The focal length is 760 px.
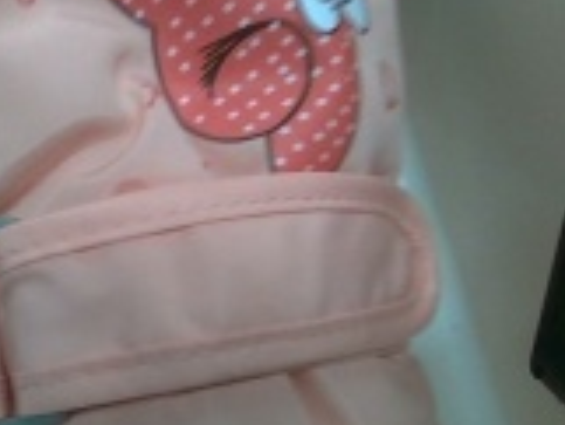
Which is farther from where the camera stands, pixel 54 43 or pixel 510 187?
pixel 510 187

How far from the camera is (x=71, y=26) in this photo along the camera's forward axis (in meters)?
0.087

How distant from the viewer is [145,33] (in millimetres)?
91

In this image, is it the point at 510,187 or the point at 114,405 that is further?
the point at 510,187

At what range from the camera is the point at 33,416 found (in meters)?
0.082

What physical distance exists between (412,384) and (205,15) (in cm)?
5.2

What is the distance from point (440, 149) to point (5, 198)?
12.0 cm

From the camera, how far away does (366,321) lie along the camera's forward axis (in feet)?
0.324

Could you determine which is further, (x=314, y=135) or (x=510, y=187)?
(x=510, y=187)

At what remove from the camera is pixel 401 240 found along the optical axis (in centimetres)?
10.6

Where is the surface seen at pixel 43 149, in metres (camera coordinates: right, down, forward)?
(-0.028, -0.007, 0.085)

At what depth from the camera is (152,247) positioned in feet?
0.278

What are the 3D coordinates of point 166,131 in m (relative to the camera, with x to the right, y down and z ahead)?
(-0.014, -0.010, 0.091)

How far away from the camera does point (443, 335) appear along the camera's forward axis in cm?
18.5

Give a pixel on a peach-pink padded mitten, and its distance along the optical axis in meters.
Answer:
(145,360), 0.084 meters

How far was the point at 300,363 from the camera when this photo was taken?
0.302ft

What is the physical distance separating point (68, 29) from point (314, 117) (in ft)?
0.105

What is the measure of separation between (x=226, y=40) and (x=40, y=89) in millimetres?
24
